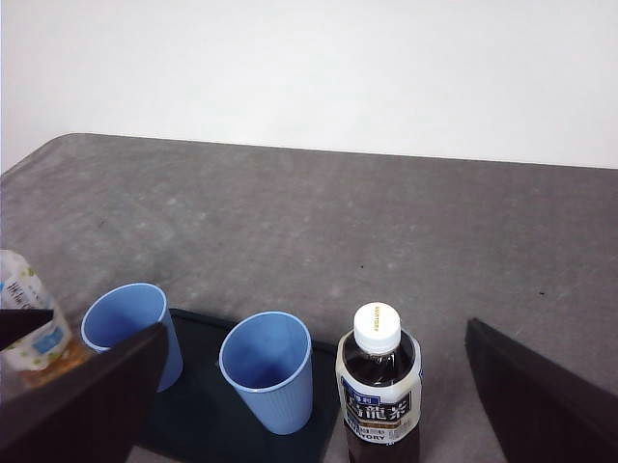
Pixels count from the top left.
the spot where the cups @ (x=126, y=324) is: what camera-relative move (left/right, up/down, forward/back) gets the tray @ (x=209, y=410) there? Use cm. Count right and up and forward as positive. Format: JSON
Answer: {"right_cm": -9.4, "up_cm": 8.9, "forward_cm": 1.4}
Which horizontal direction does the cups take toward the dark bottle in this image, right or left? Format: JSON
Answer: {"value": "right"}
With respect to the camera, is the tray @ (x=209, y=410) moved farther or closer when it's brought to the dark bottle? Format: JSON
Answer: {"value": "closer"}
